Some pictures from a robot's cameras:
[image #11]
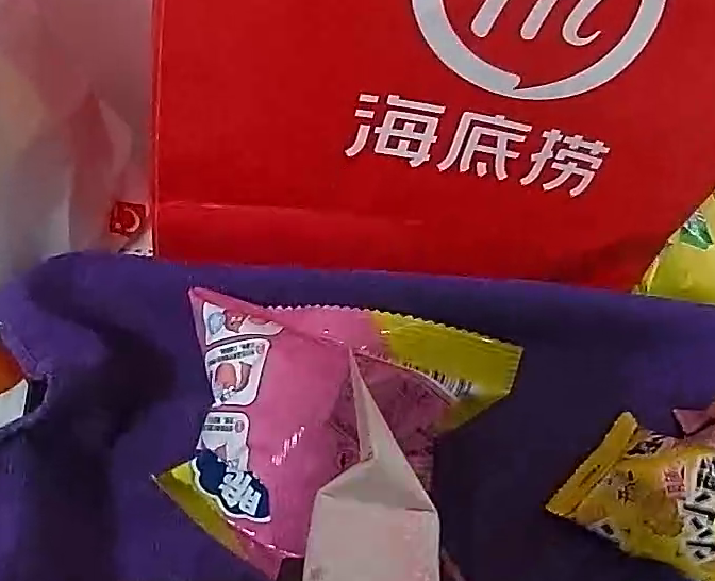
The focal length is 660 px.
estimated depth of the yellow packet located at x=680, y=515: 0.201 m
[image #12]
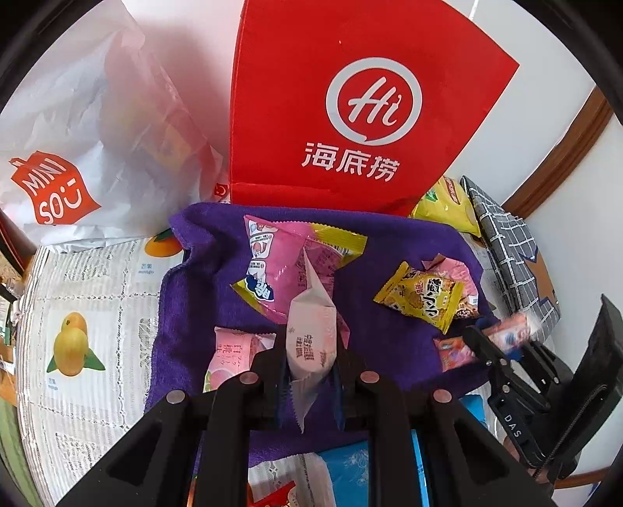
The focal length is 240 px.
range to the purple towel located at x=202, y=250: 0.174 m
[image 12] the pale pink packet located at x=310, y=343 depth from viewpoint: 0.091 m
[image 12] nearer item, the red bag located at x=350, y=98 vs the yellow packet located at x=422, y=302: The red bag
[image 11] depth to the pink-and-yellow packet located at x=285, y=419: 0.164 m
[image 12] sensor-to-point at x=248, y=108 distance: 0.146 m
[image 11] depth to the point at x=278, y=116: 0.209 m
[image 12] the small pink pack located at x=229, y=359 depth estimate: 0.152 m
